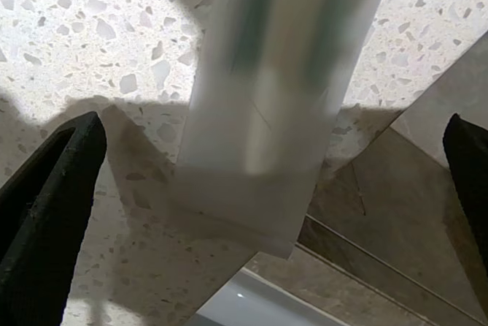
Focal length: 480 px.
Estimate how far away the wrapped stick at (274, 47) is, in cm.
12.2
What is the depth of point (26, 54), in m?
0.125
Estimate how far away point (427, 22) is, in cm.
11.6
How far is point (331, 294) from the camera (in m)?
0.526
